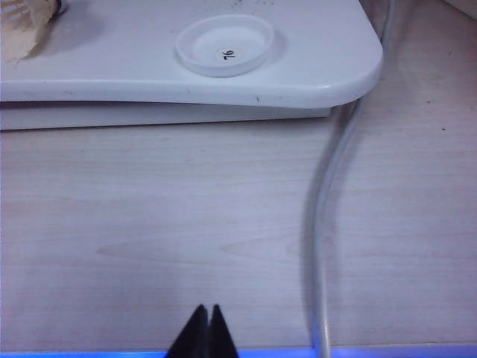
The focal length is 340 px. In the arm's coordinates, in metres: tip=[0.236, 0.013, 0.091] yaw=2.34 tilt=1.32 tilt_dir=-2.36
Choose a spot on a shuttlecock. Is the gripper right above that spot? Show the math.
Shuttlecock: at (25, 18)
Where the gripper would land: below the picture
Offset right in the picture: about -0.164 m
Offset up in the picture: about 0.228 m
Picture right, in the arm's axes = (cos(yaw), sin(yaw)) = (cos(2.34), sin(2.34)) = (-0.696, 0.718)
Picture up, in the arm's axes = (-sin(yaw), cos(yaw)) = (-0.718, -0.696)
Move = offset right * picture right + offset up * picture up = -0.164 * (-0.696, 0.718) + 0.228 * (-0.718, -0.696) = (-0.050, -0.276) m
Target = tip + move = (0.236, 0.013) + (-0.050, -0.276) = (0.186, -0.263) m
Length of the move = sqrt((-0.050)^2 + (-0.276)^2) = 0.280 m
Lined up (within 0.02 m)? 0.280 >= 0.02, so no
